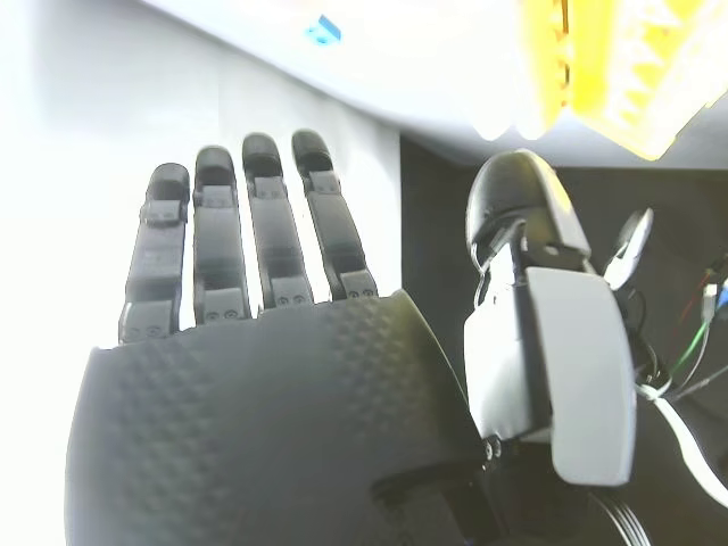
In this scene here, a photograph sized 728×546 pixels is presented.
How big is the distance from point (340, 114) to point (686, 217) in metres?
0.686

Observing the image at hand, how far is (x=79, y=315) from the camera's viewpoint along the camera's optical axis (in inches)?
12.15

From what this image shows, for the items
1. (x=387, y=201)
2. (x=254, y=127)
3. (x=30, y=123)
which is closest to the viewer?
(x=30, y=123)

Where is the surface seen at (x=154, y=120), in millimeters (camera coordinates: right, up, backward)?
(-209, 171, -347)

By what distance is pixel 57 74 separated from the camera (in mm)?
282

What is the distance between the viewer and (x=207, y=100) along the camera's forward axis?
0.388 meters

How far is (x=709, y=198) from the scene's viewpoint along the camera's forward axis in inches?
25.88

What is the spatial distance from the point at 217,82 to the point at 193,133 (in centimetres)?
7.0

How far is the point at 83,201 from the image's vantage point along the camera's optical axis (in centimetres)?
30.6

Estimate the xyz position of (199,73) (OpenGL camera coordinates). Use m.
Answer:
(-0.179, 0.237, -0.378)

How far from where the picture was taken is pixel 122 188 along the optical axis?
1.080 ft

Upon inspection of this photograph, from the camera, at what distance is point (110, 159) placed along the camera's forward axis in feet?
1.051

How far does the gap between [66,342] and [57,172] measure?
14.5cm

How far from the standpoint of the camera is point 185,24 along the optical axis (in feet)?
1.192

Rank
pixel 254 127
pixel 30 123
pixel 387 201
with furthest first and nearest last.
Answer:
pixel 387 201 > pixel 254 127 > pixel 30 123

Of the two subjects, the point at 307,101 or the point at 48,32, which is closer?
the point at 48,32

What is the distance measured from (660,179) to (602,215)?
0.126 m

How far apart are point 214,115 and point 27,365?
30.1cm

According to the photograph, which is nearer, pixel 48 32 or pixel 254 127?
pixel 48 32

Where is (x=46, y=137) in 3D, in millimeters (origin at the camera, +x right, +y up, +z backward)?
(-262, 128, -280)

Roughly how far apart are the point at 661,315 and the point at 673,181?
26.6 centimetres

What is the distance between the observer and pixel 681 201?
2.218 feet
